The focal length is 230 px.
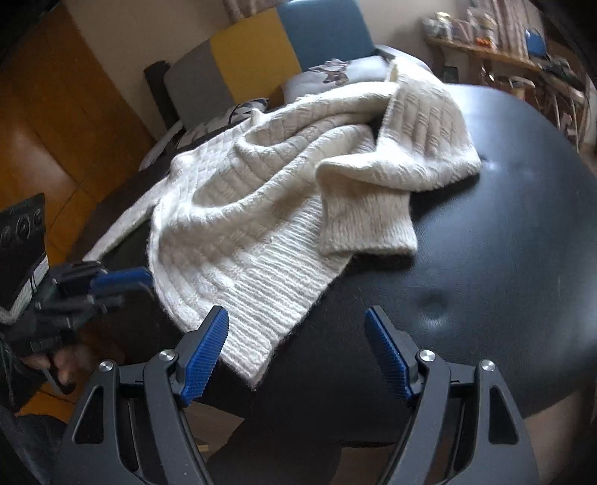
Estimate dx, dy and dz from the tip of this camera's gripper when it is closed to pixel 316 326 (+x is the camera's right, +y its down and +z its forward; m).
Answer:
(0.017, 0.021, 0.039)

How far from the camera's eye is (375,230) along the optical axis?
0.586ft

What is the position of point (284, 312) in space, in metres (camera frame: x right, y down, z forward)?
(-0.007, 0.048, 0.177)

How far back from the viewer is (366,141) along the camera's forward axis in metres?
0.226

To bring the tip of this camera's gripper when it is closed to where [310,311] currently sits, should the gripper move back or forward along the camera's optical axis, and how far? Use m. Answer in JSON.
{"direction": "forward", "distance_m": 0.048}

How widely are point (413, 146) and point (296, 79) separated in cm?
90.3

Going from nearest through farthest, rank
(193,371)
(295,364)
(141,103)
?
1. (193,371)
2. (295,364)
3. (141,103)

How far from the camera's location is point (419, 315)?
0.141 m

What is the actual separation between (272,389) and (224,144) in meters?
0.431

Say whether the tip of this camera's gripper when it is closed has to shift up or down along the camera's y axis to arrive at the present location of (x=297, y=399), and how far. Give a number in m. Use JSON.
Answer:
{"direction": "down", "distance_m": 0.069}

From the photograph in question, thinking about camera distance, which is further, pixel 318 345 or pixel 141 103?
pixel 141 103

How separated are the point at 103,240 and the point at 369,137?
2.080ft

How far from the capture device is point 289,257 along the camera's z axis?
202mm

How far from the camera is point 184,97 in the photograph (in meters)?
1.025

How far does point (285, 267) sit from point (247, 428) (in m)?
0.140

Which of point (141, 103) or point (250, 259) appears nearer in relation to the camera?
point (250, 259)

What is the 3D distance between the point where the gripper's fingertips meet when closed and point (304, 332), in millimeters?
48

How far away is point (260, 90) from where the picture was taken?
963mm

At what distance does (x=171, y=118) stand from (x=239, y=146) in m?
1.381

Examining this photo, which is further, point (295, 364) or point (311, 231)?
point (311, 231)

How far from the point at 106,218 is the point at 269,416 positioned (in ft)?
2.886

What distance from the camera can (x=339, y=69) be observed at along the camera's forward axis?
70.9cm

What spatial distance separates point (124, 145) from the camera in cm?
127.7

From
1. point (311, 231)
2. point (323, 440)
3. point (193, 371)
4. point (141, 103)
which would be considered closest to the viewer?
point (193, 371)

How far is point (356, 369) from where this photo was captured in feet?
0.453

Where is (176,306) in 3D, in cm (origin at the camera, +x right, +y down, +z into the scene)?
(-11.9, 5.6, 20.9)

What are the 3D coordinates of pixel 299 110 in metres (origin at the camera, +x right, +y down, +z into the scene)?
(0.008, -0.161, 0.230)
